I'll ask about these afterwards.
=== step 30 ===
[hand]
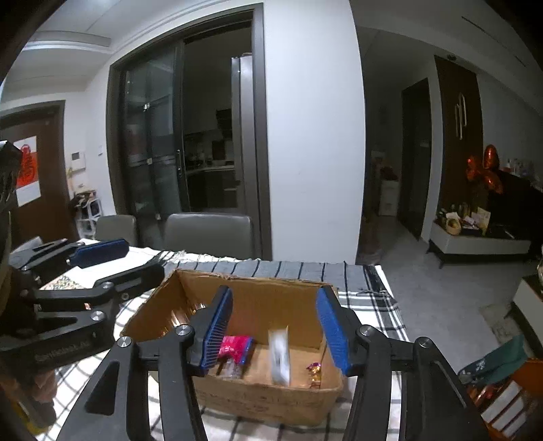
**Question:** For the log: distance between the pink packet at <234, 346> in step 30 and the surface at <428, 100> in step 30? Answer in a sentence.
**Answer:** I'd say 287.0 cm.

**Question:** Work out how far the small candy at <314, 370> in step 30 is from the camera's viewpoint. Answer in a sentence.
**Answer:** The small candy at <314, 370> in step 30 sits about 26.4 cm away.

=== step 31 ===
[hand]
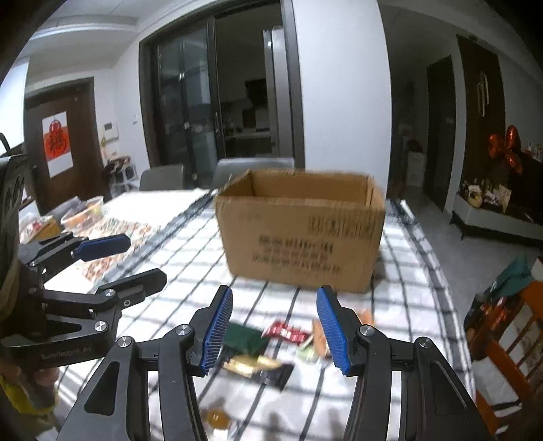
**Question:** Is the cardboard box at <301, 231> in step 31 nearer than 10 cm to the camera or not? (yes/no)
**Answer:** No.

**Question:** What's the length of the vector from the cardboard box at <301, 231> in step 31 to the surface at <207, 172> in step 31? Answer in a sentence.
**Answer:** That's roughly 176.3 cm.

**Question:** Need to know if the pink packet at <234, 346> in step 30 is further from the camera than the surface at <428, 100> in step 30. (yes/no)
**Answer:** No.

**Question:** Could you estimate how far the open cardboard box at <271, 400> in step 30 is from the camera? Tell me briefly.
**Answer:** 14.0 cm from the camera.

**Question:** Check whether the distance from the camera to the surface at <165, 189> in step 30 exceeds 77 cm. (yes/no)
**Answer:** Yes.

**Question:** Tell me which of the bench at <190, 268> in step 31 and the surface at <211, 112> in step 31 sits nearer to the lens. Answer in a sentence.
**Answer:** The nearer one is the bench at <190, 268> in step 31.

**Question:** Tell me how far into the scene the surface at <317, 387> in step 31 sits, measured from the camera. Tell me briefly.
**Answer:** Close to 18.4 cm.

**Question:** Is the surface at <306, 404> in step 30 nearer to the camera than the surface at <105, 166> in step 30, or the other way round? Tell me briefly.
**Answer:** The surface at <306, 404> in step 30.

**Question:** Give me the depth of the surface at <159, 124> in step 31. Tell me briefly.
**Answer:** Roughly 165.6 cm from the viewpoint.

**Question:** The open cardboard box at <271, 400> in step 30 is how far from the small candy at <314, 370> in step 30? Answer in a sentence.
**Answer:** It's about 15.1 cm.

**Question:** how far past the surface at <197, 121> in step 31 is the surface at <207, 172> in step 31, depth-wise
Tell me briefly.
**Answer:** Estimated 25.6 cm.

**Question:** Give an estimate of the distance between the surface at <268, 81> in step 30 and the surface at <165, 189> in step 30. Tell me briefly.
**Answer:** Estimated: 117.4 cm.

